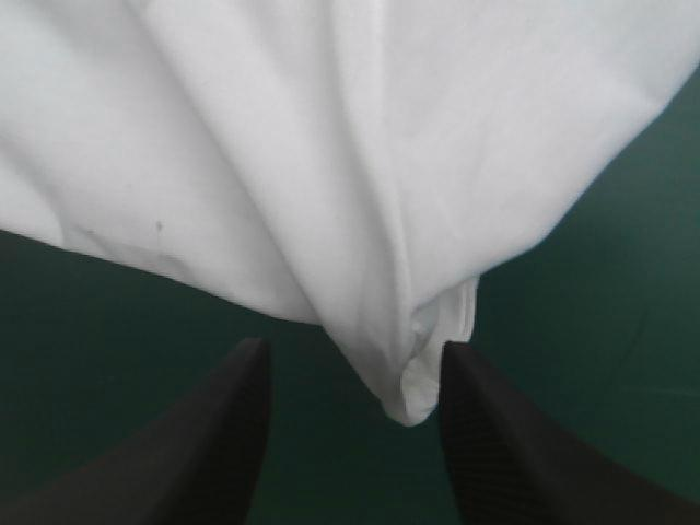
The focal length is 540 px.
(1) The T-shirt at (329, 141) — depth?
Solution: 15.5 centimeters or so.
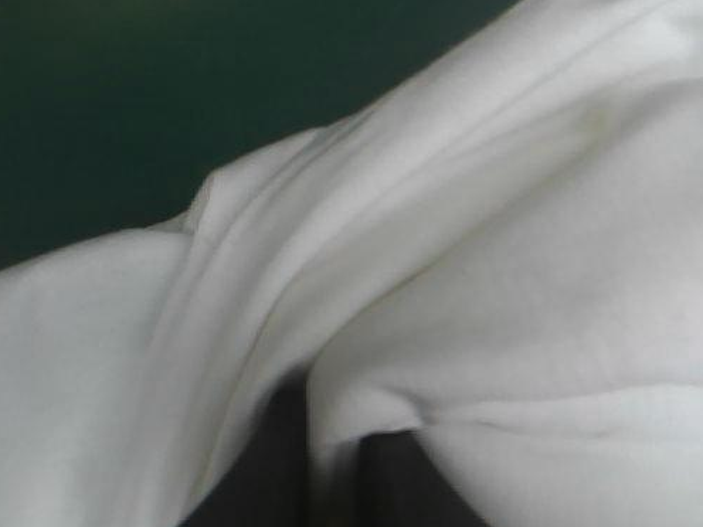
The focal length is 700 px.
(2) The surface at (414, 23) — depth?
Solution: 13.4 centimeters or so.
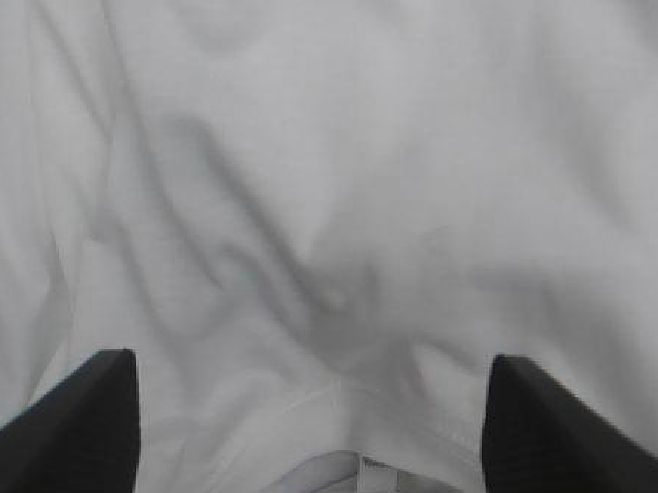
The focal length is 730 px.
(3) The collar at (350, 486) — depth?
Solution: 23.8 centimeters or so.
